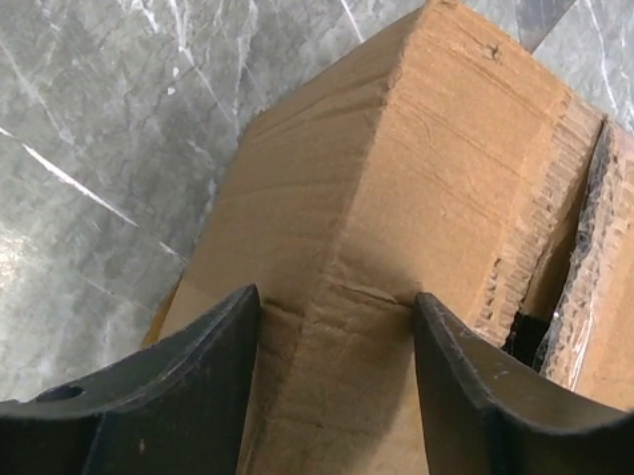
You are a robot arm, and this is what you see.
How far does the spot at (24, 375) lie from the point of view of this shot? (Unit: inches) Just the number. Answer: 10.3
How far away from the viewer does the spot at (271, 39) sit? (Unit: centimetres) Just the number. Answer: 31.0
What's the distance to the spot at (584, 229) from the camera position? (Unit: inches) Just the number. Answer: 6.5
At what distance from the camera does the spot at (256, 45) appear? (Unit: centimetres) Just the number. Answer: 30.6
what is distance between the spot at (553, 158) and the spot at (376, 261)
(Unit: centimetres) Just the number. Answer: 7.0
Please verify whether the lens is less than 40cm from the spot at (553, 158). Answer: Yes
